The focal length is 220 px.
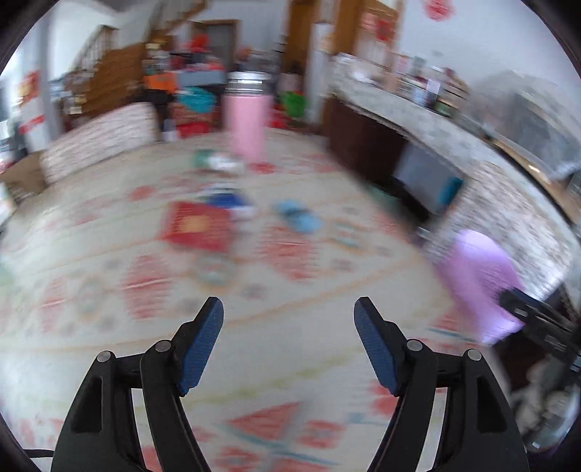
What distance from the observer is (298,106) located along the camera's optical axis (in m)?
2.542

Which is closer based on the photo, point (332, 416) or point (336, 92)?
point (332, 416)

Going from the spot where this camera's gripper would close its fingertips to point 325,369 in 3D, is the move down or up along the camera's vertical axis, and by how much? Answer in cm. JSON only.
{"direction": "down", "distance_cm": 8.8}

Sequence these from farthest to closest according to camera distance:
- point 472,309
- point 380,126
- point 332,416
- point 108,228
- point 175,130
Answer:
1. point 175,130
2. point 380,126
3. point 108,228
4. point 472,309
5. point 332,416

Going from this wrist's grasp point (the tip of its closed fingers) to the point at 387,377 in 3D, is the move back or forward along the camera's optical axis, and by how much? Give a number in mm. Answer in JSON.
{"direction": "back", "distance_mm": 66}

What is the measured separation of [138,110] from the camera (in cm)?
46.8

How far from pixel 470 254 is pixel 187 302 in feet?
1.713

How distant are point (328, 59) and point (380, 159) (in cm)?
156.8

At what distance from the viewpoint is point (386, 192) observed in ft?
4.528

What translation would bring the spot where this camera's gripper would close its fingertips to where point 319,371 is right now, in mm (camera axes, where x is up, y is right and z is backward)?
(-89, 28, -54)

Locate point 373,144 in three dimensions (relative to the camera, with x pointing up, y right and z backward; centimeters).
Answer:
(66.9, 57.9, -136.6)

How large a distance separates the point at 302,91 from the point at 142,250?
3524 mm

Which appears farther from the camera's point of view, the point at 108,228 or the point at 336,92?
the point at 336,92

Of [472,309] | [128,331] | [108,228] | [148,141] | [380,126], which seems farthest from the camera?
[380,126]

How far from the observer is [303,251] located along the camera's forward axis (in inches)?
11.24

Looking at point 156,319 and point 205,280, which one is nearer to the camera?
point 156,319

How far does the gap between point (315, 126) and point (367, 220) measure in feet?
8.938

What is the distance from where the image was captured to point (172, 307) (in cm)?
21.3

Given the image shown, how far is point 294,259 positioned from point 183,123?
2524 millimetres

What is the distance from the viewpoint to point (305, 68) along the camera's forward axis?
9.008 ft

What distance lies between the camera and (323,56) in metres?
1.968

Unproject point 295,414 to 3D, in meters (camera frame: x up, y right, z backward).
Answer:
(-0.153, 0.005, -0.154)

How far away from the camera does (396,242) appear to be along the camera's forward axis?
31.3cm

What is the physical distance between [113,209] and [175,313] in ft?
0.852

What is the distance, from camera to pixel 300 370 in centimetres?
18.4

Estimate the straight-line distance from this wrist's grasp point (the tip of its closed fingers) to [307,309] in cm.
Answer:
10.8

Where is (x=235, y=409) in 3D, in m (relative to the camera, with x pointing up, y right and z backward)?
(-0.149, -0.048, -0.152)
